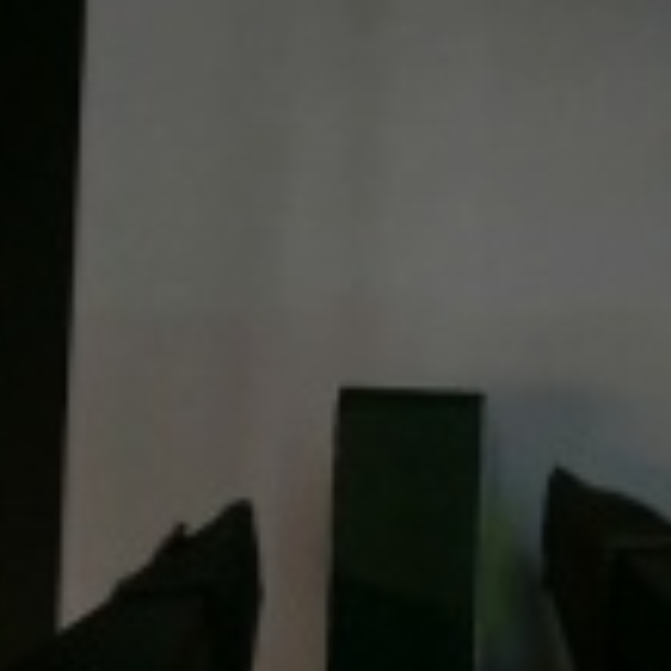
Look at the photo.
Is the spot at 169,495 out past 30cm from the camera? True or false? false
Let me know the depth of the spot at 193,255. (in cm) 18.4cm
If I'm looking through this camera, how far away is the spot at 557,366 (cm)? 16.7cm
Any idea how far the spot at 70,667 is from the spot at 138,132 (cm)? 11.1cm
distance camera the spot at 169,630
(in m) 0.101m
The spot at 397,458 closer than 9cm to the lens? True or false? false
